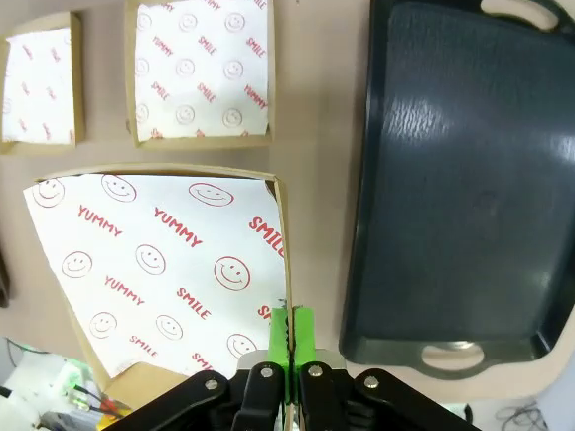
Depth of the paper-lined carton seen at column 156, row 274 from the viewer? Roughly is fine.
16 centimetres
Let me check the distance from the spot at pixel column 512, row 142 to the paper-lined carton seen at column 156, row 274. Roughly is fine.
32 centimetres
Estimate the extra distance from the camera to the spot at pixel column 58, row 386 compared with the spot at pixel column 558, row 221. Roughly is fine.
30 centimetres
